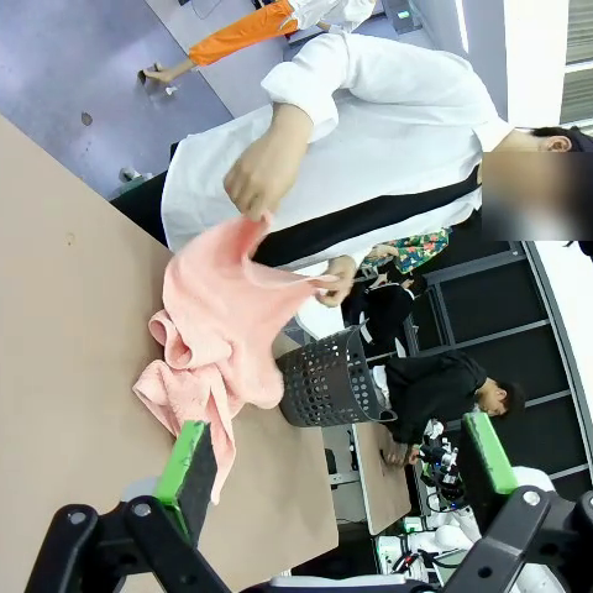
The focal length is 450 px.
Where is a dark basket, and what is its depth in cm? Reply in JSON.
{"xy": [330, 392], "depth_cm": 98.8}
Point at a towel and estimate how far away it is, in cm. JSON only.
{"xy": [229, 303], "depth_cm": 75.0}
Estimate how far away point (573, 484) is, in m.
3.877
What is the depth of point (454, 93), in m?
0.759
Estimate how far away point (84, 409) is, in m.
0.472
